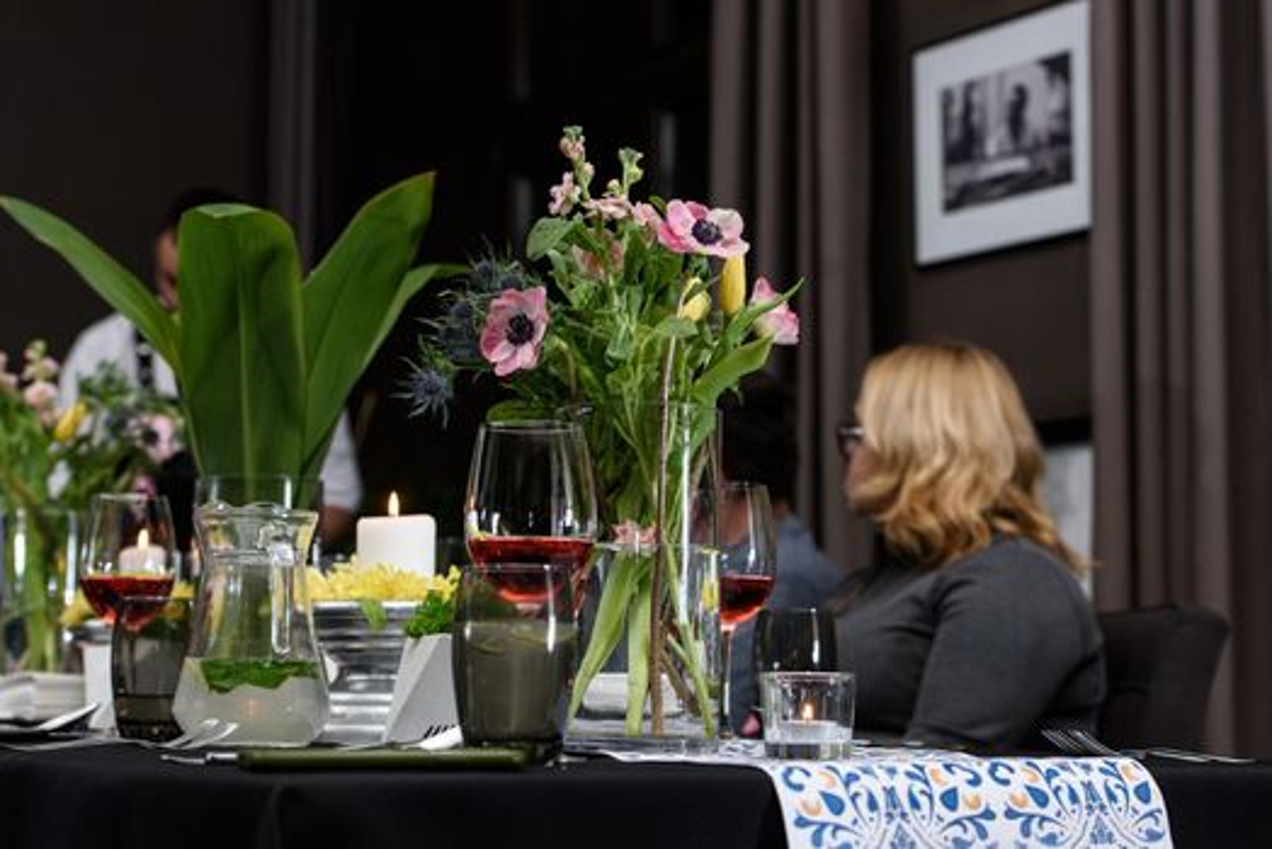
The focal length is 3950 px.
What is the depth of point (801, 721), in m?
2.777
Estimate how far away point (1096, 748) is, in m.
2.854
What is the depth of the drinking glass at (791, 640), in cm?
320.2
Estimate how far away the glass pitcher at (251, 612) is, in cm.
288.2
